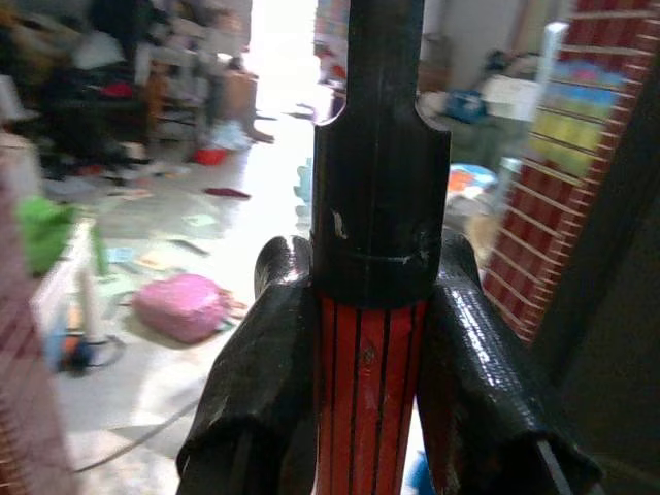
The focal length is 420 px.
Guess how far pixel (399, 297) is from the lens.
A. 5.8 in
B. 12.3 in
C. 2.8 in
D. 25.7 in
C. 2.8 in
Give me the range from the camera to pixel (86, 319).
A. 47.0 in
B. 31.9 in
A. 47.0 in
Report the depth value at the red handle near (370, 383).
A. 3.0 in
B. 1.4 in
A. 3.0 in
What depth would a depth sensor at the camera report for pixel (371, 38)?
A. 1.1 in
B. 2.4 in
B. 2.4 in
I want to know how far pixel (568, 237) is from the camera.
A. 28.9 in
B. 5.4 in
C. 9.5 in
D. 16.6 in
A. 28.9 in
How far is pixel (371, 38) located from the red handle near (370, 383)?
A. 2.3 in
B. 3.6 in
A. 2.3 in
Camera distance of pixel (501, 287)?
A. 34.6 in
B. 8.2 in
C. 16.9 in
A. 34.6 in
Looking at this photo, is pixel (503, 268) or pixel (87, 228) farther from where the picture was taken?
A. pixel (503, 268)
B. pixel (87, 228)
B. pixel (87, 228)
